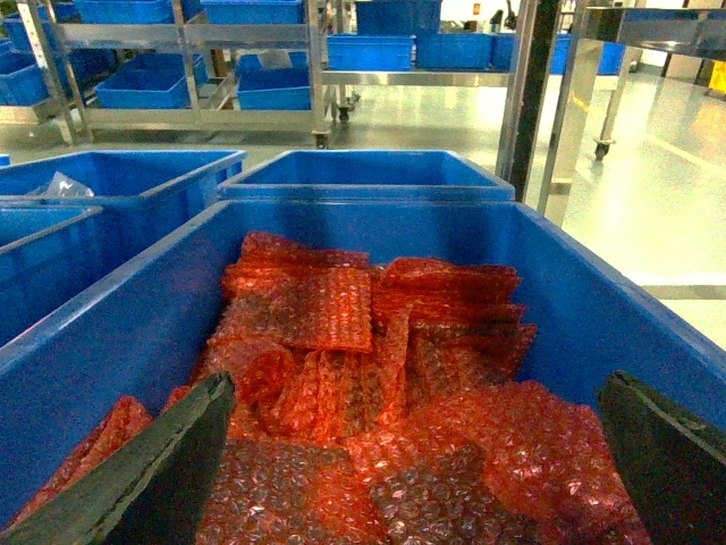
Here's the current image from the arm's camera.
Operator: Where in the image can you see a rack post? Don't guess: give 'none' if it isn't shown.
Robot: (533,102)
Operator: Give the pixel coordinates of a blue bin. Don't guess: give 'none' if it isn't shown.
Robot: (137,308)
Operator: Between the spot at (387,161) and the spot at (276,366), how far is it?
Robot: 27.5 inches
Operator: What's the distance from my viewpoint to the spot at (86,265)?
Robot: 18.7 inches
